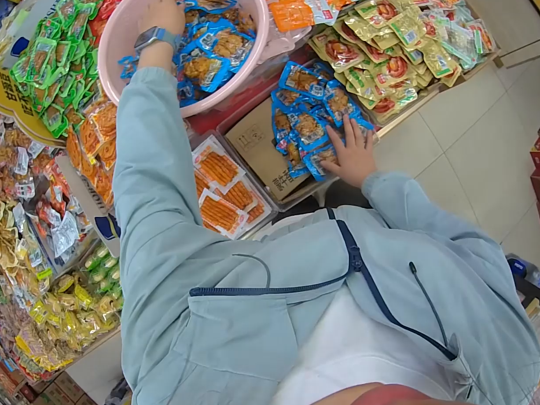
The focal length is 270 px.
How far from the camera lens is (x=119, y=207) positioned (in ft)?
0.904

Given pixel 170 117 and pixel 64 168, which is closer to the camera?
pixel 170 117

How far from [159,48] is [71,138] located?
35.1 centimetres

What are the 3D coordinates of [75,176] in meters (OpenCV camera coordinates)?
(-0.471, -0.069, 0.536)

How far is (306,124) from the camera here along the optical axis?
0.589 metres

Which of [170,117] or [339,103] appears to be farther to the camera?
[339,103]

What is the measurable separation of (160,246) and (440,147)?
1.554 metres

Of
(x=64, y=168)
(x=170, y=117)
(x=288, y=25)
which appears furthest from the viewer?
(x=64, y=168)

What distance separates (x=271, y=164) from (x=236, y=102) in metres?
0.171

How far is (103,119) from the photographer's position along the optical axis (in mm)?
458

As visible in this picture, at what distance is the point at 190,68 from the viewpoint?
399 millimetres

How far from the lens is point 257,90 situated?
0.615m

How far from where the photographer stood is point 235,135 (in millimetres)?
634

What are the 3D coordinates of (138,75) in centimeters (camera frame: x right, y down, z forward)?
(-17.9, -17.9, 31.5)

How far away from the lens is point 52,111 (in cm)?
48.6

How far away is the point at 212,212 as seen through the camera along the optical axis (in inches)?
24.20

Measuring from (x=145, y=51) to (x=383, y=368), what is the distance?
1.545 feet

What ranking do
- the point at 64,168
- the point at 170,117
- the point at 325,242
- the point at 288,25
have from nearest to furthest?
the point at 325,242 → the point at 170,117 → the point at 288,25 → the point at 64,168

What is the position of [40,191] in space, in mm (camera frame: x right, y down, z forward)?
(-706, -43, 619)

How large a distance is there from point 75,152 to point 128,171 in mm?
359

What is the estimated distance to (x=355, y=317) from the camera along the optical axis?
0.660ft

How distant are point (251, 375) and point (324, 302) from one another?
9.1 centimetres

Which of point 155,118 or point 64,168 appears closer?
point 155,118
